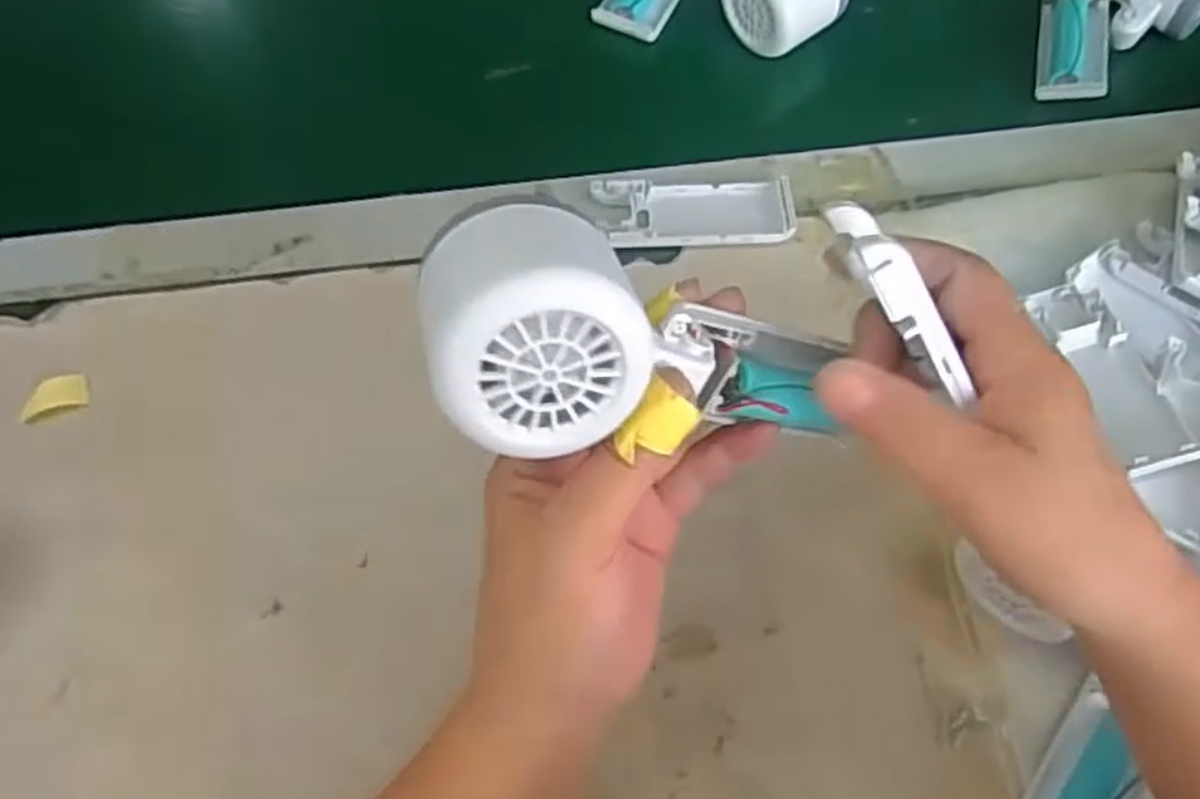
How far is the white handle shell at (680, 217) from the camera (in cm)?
49.5
